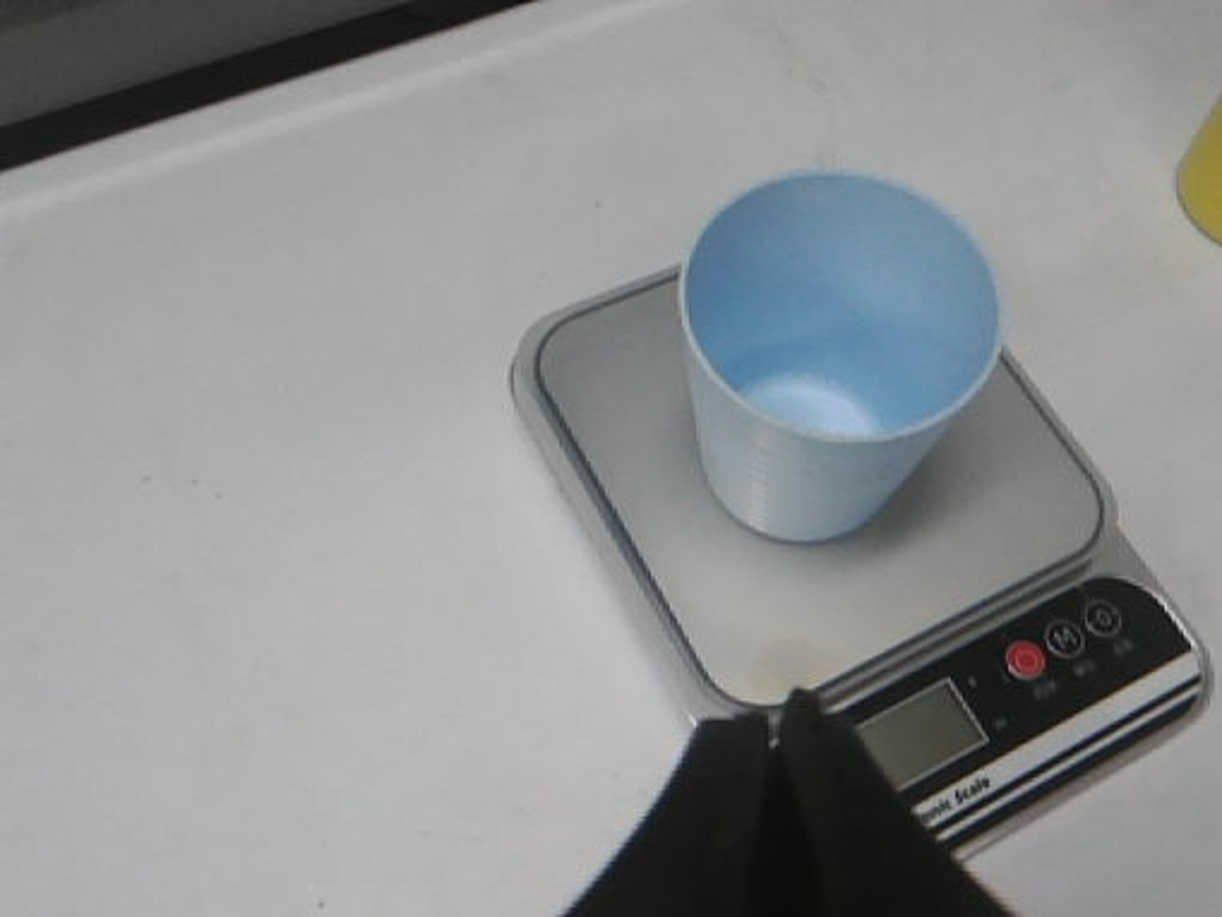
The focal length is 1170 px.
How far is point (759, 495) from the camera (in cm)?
30.5
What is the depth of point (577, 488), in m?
0.339
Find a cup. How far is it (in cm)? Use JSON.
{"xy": [834, 294], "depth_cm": 31.3}
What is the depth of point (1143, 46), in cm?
48.2
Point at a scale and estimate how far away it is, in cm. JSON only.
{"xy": [999, 646], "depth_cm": 34.8}
